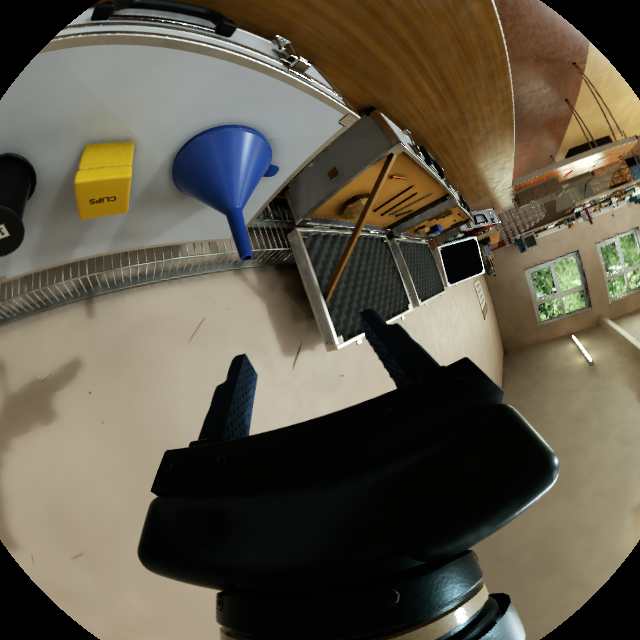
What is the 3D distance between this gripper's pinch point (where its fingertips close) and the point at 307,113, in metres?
0.228

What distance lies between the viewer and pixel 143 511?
0.249 meters

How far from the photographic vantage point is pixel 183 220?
275 millimetres

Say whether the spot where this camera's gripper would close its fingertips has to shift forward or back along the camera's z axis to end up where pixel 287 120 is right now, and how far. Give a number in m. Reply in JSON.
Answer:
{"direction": "forward", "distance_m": 0.024}

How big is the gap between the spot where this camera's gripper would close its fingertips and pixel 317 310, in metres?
0.401

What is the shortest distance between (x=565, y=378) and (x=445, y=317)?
3402mm

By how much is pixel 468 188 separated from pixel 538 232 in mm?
5192

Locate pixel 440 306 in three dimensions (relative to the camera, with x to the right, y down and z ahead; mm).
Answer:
(835, -94, 1475)

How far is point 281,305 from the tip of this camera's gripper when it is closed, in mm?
469

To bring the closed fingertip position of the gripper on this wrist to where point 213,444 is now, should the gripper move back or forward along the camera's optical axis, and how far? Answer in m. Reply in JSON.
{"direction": "back", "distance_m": 0.088}

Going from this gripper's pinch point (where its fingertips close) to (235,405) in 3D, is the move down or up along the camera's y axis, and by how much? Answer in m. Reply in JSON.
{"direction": "down", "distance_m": 0.026}

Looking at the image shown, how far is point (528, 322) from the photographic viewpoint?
13.355ft

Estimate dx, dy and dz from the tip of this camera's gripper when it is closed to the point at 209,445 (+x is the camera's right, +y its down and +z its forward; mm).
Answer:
(-27, 24, -88)

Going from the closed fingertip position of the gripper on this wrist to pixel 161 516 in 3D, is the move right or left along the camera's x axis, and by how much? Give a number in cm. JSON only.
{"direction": "left", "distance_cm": 3.5}

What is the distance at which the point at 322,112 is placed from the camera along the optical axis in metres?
0.176

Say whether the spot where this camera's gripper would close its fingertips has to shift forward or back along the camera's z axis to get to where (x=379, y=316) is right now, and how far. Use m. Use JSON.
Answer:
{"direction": "back", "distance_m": 0.020}

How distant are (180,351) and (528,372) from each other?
16.975ft

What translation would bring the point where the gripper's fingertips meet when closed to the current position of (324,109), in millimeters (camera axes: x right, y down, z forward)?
(14, -233, 20)

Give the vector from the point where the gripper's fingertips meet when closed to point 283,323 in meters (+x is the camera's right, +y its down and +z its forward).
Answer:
(-0.085, -0.008, 0.447)

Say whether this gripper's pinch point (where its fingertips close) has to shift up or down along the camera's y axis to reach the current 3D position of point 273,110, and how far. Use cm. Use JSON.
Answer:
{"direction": "up", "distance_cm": 21.6}
